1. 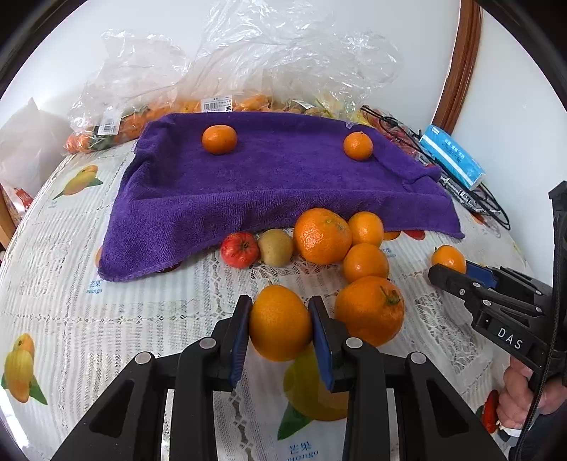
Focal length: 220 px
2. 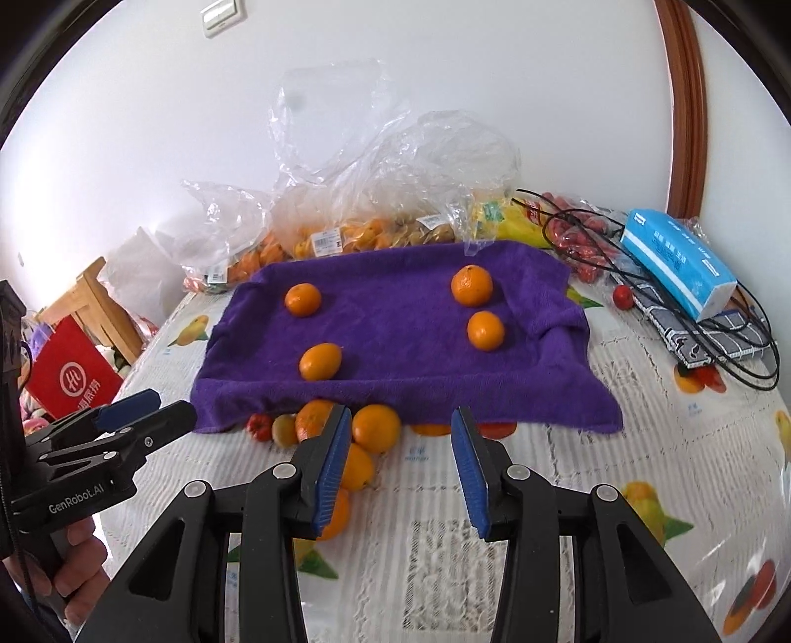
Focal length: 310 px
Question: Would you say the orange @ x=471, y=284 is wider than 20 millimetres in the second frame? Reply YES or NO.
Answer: YES.

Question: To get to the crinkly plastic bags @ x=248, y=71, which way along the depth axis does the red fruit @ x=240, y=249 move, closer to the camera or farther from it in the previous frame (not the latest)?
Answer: farther

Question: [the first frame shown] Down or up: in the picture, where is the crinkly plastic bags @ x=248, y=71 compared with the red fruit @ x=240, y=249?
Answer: up

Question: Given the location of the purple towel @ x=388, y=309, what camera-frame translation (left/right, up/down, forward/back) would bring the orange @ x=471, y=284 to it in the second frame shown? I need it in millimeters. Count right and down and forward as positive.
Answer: [-81, +21, +40]

